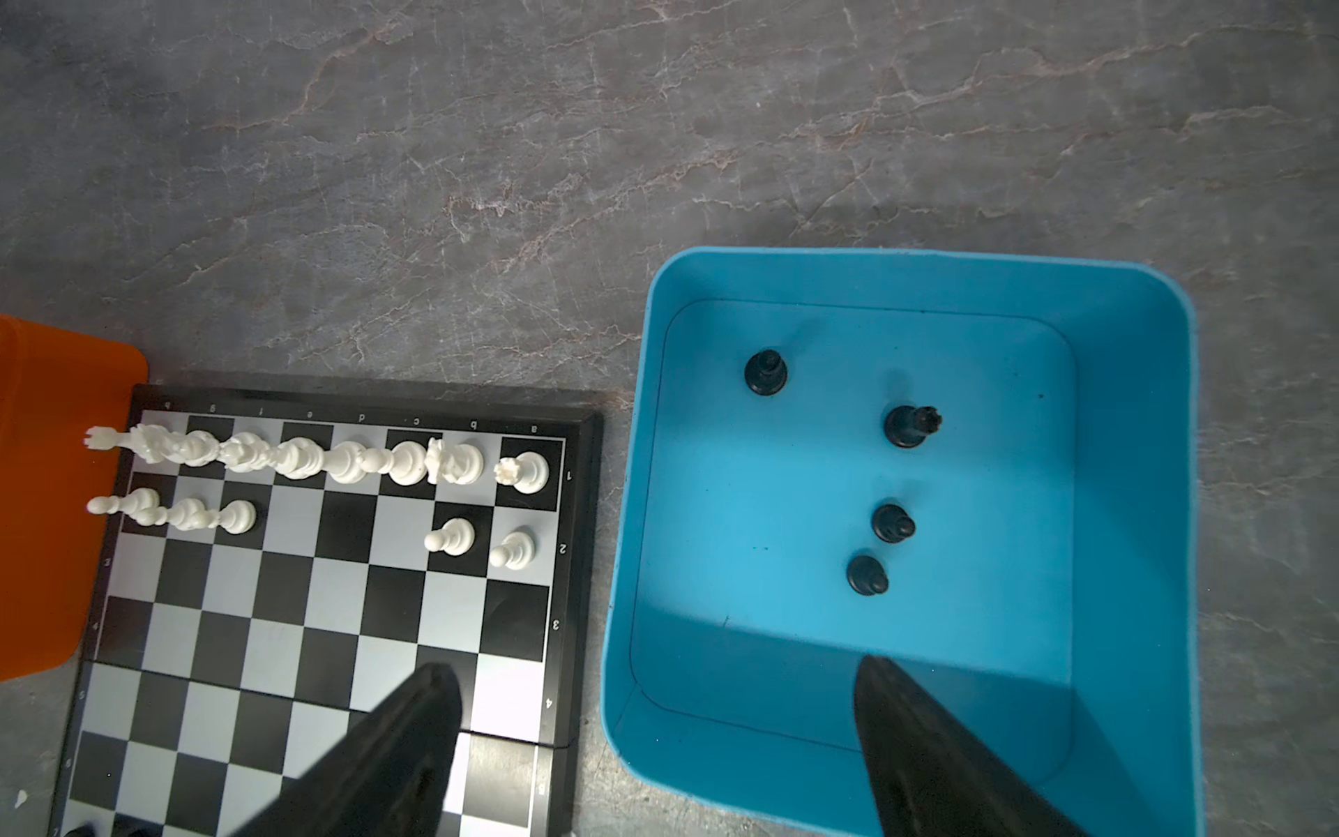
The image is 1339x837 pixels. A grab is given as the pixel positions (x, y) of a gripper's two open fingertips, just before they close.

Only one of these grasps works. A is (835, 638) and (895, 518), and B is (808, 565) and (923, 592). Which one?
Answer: B

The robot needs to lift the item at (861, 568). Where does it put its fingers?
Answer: [[826, 564], [905, 590]]

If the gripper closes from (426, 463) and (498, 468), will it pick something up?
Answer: Yes

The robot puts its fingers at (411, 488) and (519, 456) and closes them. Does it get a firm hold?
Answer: No

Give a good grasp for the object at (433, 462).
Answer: [[450, 435], [479, 485]]

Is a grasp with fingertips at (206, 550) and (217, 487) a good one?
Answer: Yes

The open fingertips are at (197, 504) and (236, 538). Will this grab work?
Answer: No

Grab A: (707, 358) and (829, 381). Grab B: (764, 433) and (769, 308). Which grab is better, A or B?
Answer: A

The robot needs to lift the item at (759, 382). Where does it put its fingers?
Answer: [[755, 415], [775, 341]]

